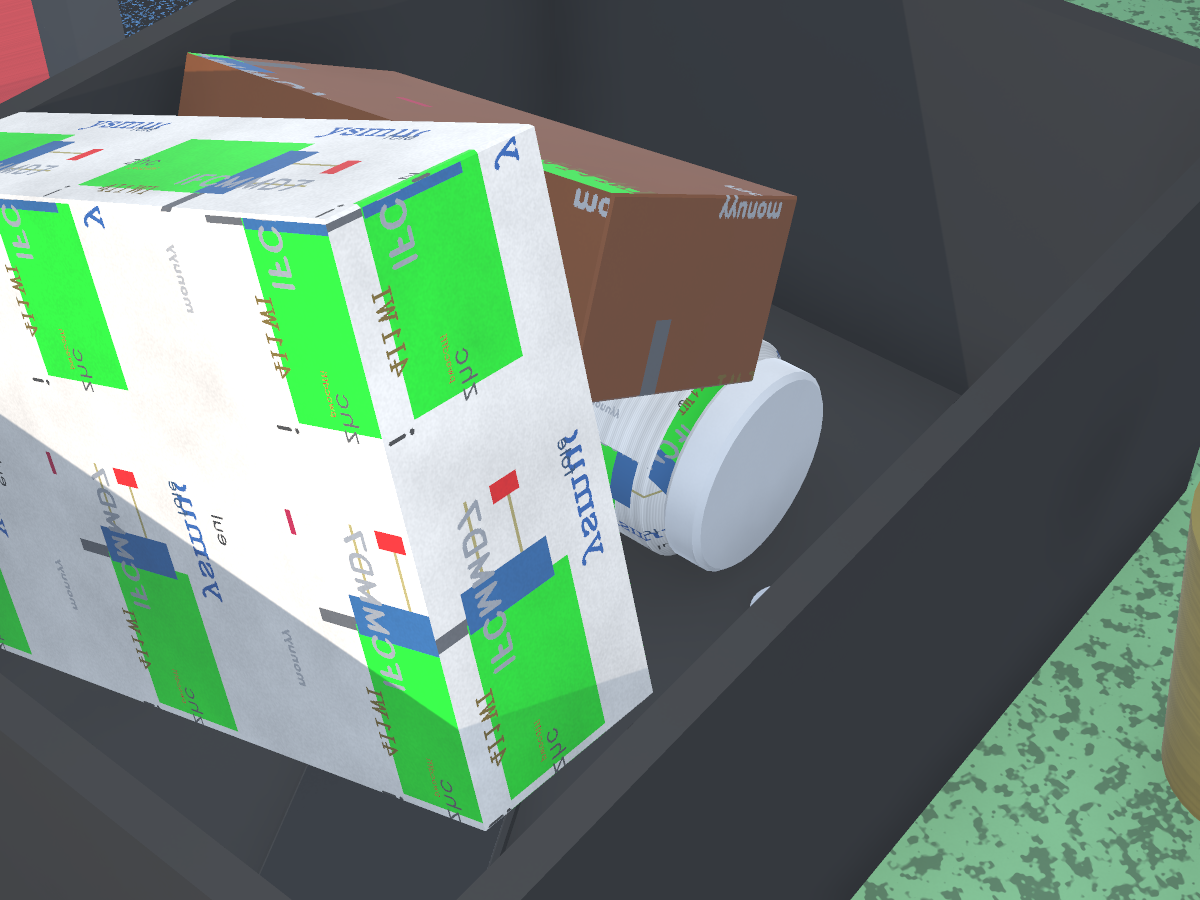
**Question:** Does the spot at (33, 0) appear closer to the camera than the box at pixel (310, 445) in this picture?
A. Yes
B. No
**Answer:** B

**Question:** Okay, the spot at (52, 139) versus the spot at (546, 312): which one's closer to the camera?
A. the spot at (52, 139)
B. the spot at (546, 312)
**Answer:** B

**Question:** Give the depth of the spot at (45, 642) relative to the camera.
A. 21.1 in
B. 14.3 in
**Answer:** A

**Question:** What's the depth to the spot at (665, 207)?
A. 19.4 in
B. 35.9 in
**Answer:** A

**Question:** Work out how far the spot at (1084, 381) is from the camera's viewpoint.
A. 10.8 in
B. 19.5 in
C. 35.1 in
**Answer:** B

**Question:** I'd like the distance from the camera to the spot at (414, 814).
A. 13.2 in
B. 21.6 in
**Answer:** B

